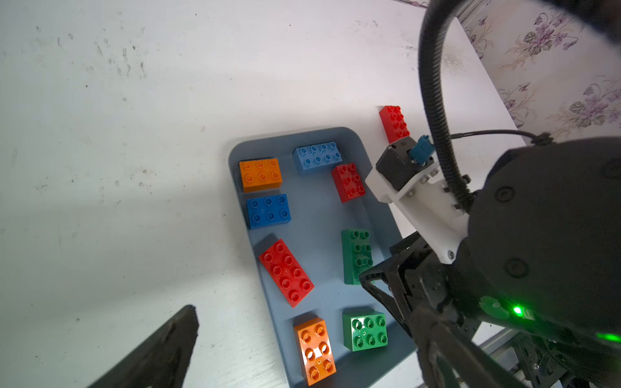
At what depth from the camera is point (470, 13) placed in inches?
27.41

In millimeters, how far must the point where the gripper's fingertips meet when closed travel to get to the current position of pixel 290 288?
152

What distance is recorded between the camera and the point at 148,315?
0.208 m

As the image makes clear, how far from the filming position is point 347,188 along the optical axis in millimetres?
307

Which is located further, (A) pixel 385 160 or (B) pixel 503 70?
(B) pixel 503 70

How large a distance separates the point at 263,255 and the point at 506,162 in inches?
8.46

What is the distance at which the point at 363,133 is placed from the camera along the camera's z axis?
1.242 ft

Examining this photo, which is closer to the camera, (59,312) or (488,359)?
(488,359)

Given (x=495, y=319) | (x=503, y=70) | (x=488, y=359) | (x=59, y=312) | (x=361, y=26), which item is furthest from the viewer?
(x=503, y=70)

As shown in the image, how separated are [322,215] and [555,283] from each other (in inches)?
9.22

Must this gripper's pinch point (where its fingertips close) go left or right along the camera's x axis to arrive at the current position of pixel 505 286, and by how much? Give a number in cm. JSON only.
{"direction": "right", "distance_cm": 8.1}

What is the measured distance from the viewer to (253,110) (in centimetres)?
32.0

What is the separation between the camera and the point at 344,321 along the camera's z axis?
26.0 cm

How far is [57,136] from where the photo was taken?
229 mm

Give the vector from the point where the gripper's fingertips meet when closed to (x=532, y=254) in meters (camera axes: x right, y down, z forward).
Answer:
(0.083, -0.029, -0.015)

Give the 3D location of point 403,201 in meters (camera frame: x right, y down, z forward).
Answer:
(0.077, 0.008, 0.175)

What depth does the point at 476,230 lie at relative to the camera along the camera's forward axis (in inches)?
3.58

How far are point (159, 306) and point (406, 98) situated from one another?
1.672ft

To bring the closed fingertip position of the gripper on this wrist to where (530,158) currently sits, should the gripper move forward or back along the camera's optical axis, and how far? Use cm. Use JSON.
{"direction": "back", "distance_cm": 2.1}

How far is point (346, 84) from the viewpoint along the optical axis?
0.403 meters

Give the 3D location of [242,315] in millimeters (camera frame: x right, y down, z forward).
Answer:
(-69, 125, 233)

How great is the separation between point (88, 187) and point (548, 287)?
0.347 meters

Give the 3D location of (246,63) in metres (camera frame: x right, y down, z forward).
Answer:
(-0.095, -0.187, 0.343)

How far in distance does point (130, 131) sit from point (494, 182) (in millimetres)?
333

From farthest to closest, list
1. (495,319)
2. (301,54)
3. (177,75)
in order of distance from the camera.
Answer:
1. (301,54)
2. (177,75)
3. (495,319)

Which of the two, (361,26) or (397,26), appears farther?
(397,26)

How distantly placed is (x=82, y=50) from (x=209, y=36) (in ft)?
0.509
